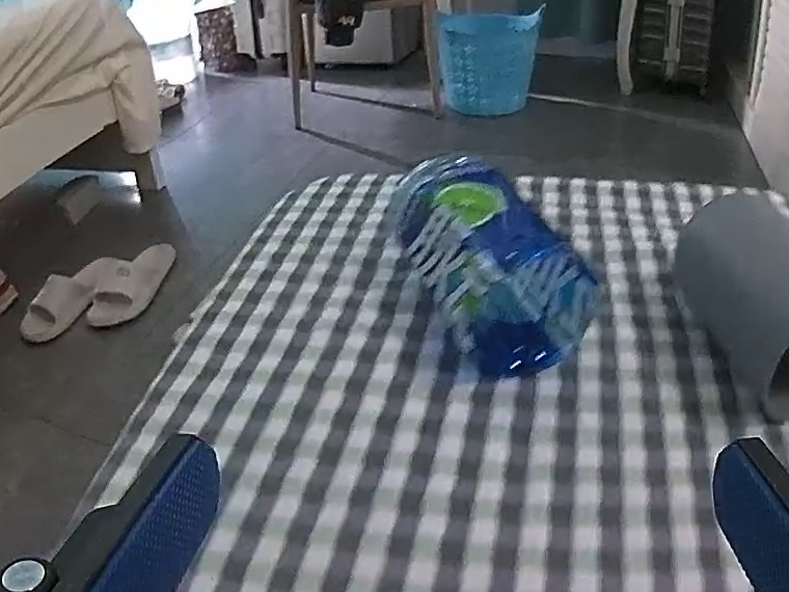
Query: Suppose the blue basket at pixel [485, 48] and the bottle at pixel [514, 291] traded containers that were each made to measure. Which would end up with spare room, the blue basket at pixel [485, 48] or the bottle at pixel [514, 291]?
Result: The bottle
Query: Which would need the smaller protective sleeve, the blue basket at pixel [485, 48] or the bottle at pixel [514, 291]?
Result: The bottle
